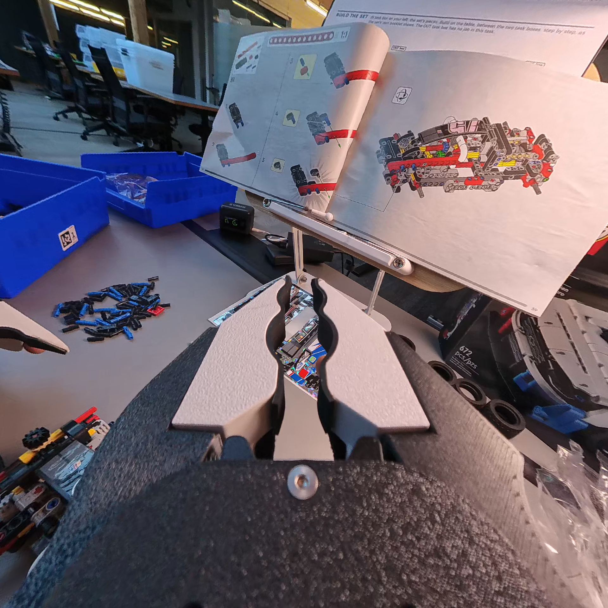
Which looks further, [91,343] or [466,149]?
[91,343]

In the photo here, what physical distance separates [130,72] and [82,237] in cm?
444.7

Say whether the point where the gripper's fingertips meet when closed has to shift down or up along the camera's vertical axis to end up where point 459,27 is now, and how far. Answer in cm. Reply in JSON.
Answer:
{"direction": "up", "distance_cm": 26.5}

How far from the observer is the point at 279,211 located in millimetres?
331

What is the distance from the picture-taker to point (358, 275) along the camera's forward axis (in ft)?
6.243

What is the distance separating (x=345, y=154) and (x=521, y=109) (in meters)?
0.162

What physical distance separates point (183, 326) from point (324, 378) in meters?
0.336

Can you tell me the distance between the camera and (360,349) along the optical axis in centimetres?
8.6

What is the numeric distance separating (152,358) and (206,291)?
15.1 centimetres

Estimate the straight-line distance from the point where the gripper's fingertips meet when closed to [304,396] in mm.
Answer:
203

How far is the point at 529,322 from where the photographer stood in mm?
306

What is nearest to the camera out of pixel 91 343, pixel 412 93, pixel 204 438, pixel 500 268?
pixel 204 438

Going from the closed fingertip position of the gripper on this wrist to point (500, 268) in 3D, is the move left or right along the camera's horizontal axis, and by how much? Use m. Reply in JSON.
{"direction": "right", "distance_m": 0.186}

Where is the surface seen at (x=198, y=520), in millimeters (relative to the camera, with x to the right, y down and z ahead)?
(-18, 38, 45)

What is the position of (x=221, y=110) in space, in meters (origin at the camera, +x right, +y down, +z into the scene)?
(-0.123, -0.291, 0.383)

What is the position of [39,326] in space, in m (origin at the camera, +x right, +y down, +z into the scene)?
(-0.226, 0.020, 0.218)

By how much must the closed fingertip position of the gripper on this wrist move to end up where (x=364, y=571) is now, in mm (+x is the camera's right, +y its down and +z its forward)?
(9, 56, -113)

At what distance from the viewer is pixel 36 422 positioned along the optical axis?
0.772 feet

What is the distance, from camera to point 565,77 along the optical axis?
218 mm

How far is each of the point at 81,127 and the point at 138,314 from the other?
5.619 m

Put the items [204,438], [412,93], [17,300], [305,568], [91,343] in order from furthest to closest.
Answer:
[17,300] > [91,343] > [412,93] > [204,438] > [305,568]

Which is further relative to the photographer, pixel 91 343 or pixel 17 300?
pixel 17 300

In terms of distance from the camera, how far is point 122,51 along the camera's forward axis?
3.220 metres

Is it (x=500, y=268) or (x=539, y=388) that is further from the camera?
(x=539, y=388)

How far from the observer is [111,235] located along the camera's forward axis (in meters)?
0.508

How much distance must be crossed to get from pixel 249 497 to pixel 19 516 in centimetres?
23.9

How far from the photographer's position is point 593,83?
8.35 inches
